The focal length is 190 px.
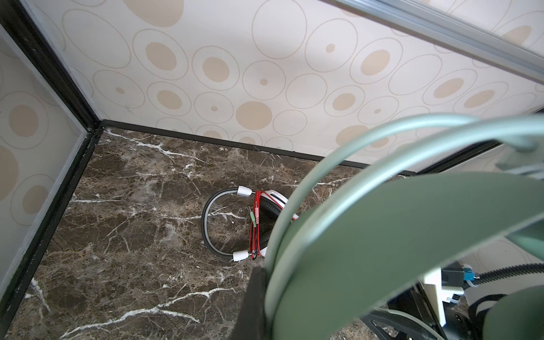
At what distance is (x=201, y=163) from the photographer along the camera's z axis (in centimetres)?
54.3

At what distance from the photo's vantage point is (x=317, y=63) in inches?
16.52

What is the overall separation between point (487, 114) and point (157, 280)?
37.40 inches

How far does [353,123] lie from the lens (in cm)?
58.5

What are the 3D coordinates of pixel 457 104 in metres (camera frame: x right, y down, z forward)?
(0.514, -0.167, 0.519)

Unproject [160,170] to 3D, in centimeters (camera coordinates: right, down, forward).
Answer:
(-28.9, 0.2, 50.2)

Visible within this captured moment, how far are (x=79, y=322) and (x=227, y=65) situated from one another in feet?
1.783

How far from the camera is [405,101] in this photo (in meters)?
0.514

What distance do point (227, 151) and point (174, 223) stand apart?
23.7 cm

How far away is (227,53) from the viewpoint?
1.304ft

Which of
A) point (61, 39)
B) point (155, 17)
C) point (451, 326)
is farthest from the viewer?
point (61, 39)

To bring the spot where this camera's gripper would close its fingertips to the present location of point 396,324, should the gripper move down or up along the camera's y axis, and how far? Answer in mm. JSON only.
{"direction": "down", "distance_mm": 150}

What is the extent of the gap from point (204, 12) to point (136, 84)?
0.246m

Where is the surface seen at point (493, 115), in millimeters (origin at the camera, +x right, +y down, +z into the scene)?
(652, -148, 553)

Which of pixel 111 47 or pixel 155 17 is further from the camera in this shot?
pixel 111 47

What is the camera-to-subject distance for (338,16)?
343mm

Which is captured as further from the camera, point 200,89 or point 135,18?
point 200,89

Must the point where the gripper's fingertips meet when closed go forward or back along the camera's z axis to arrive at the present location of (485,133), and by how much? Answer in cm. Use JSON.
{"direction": "back", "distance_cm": 3.3}

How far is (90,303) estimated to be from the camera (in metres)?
0.359

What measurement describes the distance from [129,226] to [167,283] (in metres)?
0.148

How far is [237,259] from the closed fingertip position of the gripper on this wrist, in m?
0.360

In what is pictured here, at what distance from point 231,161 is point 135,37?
0.331m

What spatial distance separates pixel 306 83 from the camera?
462 millimetres

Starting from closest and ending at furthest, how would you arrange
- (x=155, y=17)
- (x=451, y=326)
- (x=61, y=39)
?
(x=451, y=326) < (x=155, y=17) < (x=61, y=39)

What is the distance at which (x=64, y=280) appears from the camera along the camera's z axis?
14.25 inches

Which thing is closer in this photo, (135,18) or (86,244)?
(135,18)

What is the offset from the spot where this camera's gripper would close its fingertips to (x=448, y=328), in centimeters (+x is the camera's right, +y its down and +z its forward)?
(26.0, 16.4, 18.1)
